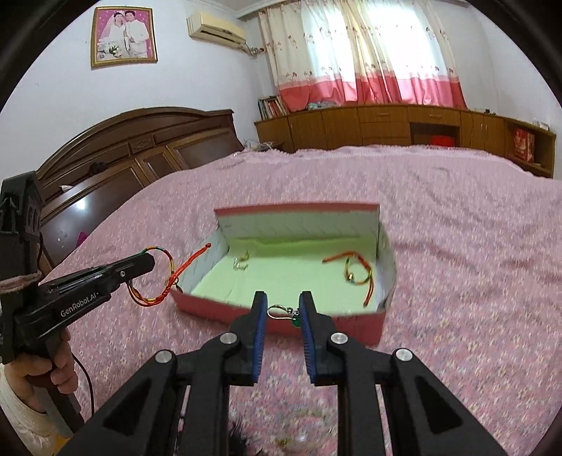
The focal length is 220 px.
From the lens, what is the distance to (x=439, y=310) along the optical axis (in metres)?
0.186

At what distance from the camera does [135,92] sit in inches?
35.71

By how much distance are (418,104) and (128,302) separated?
8.152 ft

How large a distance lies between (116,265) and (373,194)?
1.561ft

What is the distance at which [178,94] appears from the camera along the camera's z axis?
4.049ft

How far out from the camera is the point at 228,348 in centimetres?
7.2

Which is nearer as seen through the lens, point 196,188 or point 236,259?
point 236,259

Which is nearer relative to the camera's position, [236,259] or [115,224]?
[236,259]

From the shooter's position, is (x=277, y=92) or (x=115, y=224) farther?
(x=277, y=92)

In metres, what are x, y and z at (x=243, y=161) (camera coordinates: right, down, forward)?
(-0.219, -0.470, 1.156)

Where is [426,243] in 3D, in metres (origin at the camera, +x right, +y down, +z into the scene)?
(0.225, -0.001, 0.282)

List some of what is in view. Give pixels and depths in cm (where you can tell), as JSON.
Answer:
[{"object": "pink cardboard box", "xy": [357, 328], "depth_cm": 17.9}, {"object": "dark wooden headboard", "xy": [141, 154], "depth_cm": 99.8}, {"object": "red cord bracelet", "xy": [355, 270]}, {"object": "green stone", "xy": [295, 319]}, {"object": "multicoloured braided bracelet", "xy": [158, 277]}]

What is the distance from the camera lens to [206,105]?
1518 mm

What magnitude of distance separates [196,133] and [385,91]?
76.91 inches

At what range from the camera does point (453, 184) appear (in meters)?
0.372

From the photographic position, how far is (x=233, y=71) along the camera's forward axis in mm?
1741

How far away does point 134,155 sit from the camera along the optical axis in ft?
3.202

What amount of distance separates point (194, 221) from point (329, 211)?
416mm
